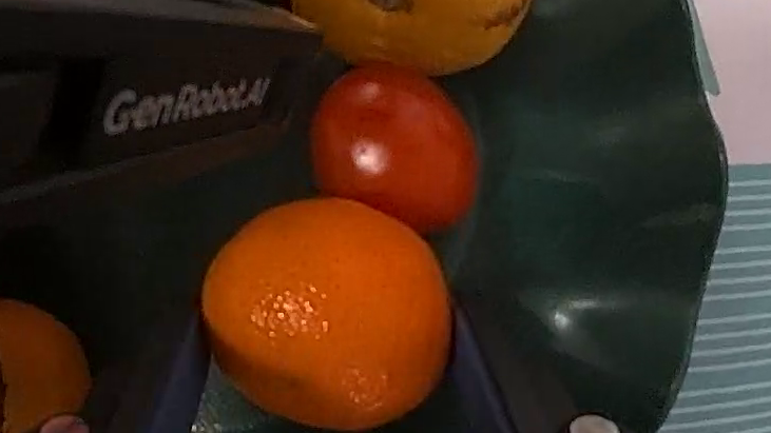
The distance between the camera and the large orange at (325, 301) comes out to 4 inches.
